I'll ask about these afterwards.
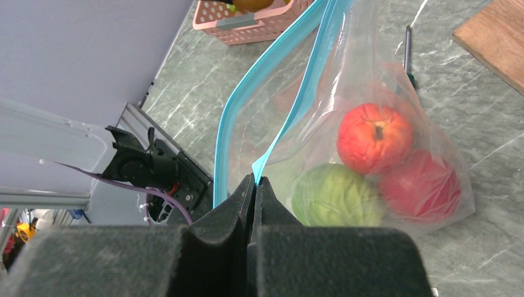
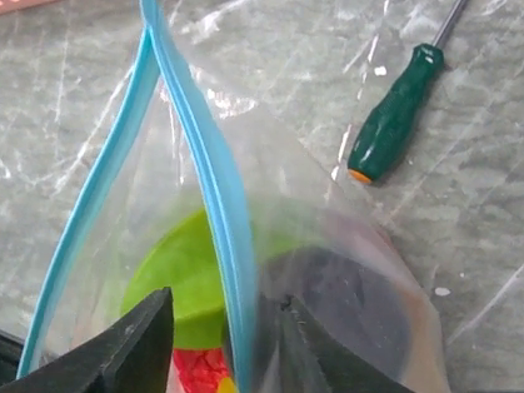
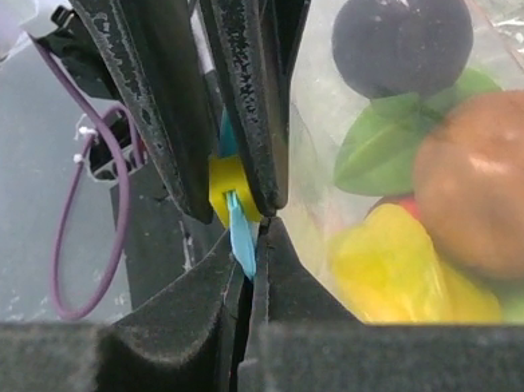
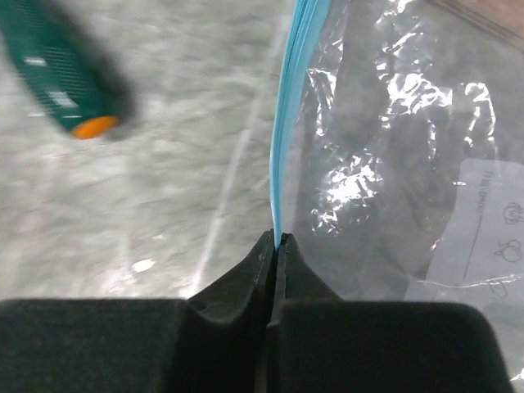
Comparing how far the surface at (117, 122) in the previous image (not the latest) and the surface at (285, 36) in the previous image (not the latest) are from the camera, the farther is the surface at (117, 122) in the previous image (not the latest).
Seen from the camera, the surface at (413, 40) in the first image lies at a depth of 34.1 cm.
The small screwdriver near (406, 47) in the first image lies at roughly 34.0 cm from the camera.
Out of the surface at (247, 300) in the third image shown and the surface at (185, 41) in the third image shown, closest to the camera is the surface at (247, 300) in the third image shown.
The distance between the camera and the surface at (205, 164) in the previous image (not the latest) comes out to 11.5 cm.
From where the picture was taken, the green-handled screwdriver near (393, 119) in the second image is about 32.6 cm away.
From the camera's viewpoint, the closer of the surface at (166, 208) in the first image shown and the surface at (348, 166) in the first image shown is the surface at (348, 166) in the first image shown.
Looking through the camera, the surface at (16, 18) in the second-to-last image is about 40.4 cm away.
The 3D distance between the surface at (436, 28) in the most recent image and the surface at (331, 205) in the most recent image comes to 9.6 cm.
